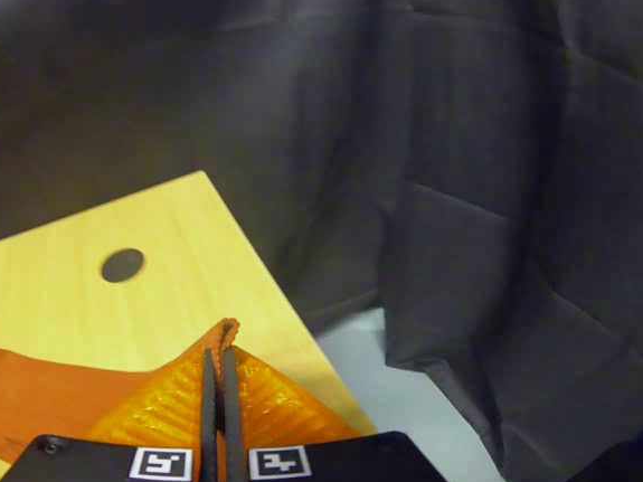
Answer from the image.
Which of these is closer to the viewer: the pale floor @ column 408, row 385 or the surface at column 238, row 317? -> surface at column 238, row 317
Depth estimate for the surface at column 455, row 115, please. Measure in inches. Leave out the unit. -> 22.9
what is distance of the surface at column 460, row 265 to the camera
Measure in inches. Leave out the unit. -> 28.3
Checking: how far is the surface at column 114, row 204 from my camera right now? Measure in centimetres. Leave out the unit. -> 44.1
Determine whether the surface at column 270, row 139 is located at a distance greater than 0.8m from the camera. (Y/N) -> N
